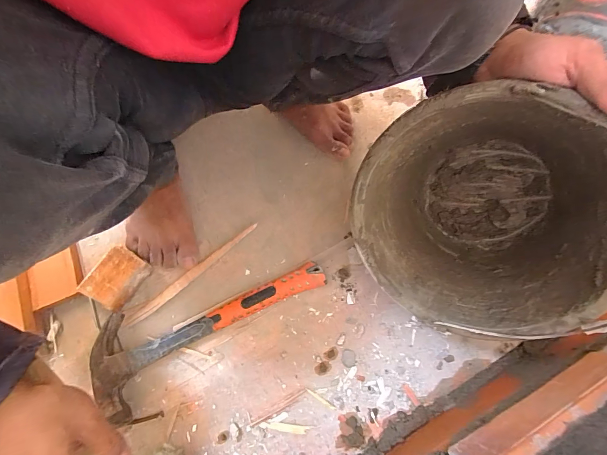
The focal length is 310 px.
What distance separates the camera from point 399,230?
410 millimetres

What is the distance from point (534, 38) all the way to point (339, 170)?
0.30 metres

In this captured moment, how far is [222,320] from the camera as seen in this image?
39.0cm

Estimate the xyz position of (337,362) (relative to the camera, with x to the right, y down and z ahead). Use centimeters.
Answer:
(4.4, 17.7, 40.1)

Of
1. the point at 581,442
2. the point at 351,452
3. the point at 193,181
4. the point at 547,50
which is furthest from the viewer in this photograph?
the point at 193,181

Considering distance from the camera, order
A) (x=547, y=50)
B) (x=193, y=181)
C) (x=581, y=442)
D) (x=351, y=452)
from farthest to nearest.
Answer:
(x=193, y=181) → (x=351, y=452) → (x=581, y=442) → (x=547, y=50)

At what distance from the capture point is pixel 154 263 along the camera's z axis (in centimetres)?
42.7

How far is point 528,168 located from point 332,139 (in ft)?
0.89

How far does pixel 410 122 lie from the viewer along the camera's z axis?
0.30 m

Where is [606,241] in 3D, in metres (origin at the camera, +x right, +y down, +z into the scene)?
(0.265, 0.012, 0.269)

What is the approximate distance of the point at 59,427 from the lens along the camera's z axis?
0.24 m

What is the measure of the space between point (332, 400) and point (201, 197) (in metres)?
0.34

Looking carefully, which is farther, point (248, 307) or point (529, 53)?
point (248, 307)

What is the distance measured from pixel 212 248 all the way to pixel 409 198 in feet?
0.96

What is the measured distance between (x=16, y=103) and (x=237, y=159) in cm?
39.2

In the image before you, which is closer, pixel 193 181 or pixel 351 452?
pixel 351 452

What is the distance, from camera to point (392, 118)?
53.8cm

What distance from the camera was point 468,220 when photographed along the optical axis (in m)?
0.43

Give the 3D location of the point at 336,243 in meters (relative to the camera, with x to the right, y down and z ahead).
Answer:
(0.049, 0.024, 0.459)

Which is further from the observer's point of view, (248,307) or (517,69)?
(248,307)

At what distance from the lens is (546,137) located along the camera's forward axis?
0.37 meters

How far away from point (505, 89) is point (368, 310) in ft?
0.97

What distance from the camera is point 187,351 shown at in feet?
1.30
